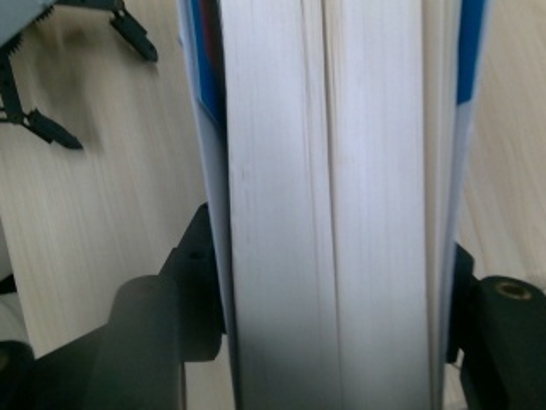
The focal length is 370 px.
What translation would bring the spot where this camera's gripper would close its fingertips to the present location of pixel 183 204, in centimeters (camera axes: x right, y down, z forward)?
(-8.1, -0.9, 18.9)

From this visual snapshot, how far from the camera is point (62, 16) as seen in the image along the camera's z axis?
308 mm

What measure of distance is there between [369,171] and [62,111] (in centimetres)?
31.0

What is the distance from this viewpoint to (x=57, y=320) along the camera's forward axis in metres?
0.29

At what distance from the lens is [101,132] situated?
0.992 feet

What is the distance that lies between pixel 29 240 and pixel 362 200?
0.31 metres

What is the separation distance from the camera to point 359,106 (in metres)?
0.07

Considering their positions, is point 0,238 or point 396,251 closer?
point 396,251

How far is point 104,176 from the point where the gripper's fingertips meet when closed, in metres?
0.24

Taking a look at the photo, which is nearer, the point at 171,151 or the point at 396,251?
the point at 396,251

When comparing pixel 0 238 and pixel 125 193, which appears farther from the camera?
pixel 0 238

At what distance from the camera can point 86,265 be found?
11.58 inches

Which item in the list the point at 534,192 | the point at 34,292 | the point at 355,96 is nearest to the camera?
the point at 355,96

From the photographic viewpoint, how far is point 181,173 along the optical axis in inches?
11.92

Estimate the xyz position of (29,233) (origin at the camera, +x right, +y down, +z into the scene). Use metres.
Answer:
(-0.195, 0.023, 0.294)

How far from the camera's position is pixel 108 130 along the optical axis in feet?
0.99

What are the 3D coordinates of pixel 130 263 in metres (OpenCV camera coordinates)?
(-0.114, 0.047, 0.296)

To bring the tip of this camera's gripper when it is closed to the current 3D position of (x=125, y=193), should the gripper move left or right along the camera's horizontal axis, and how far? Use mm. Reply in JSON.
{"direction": "left", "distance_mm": 128}

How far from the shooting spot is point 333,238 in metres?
0.07

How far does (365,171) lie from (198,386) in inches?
10.91

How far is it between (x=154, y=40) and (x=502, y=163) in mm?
312

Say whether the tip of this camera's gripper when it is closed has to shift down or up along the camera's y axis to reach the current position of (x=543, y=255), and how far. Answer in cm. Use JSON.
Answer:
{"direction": "down", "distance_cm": 3.4}

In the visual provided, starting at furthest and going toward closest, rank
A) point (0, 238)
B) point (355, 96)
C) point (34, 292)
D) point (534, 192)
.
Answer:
point (0, 238)
point (534, 192)
point (34, 292)
point (355, 96)

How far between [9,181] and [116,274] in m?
0.12

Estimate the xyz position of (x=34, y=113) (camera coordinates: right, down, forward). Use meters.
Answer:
(-0.168, -0.065, 0.259)

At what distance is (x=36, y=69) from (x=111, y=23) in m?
0.08

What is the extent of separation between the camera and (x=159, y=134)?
11.98 inches
